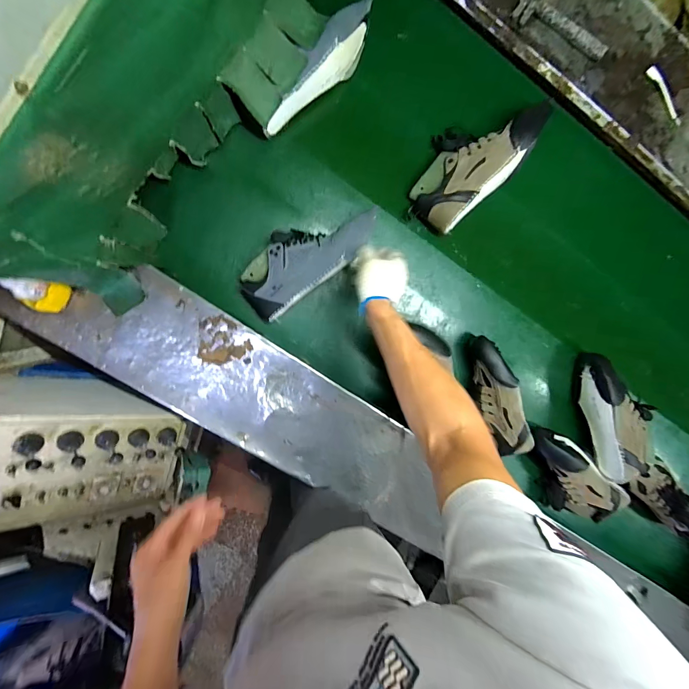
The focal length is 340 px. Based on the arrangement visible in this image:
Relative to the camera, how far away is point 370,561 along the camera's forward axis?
0.49 m

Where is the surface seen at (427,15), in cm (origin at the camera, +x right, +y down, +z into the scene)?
(16.8, -66.4, 68.6)

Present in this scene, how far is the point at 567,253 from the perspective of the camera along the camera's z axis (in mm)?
923

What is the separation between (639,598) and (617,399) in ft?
1.80

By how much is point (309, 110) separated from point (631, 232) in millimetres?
838

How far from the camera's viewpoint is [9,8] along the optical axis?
31.9cm

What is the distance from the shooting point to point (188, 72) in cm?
53.9

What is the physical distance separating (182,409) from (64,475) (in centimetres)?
24.6

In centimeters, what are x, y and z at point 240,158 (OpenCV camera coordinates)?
(-21.0, -37.7, 68.9)

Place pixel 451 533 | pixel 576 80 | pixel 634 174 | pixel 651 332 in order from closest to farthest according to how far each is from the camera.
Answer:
pixel 451 533 → pixel 576 80 → pixel 634 174 → pixel 651 332

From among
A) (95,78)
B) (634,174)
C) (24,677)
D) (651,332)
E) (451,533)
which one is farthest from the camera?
(651,332)

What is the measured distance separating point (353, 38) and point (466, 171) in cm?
32.3

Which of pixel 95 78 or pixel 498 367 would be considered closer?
pixel 95 78

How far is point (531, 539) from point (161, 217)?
0.77 m

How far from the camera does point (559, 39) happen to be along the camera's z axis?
68.3cm

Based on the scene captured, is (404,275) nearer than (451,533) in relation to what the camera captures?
No

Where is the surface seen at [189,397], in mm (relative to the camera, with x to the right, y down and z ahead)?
(-323, 111, 711)

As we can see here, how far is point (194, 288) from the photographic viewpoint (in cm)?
71.2

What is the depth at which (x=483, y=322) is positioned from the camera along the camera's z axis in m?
0.81

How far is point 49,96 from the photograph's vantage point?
1.282 ft

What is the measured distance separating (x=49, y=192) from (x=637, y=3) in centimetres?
112.3

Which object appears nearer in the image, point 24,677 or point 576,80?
point 24,677

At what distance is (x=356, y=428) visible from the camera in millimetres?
749
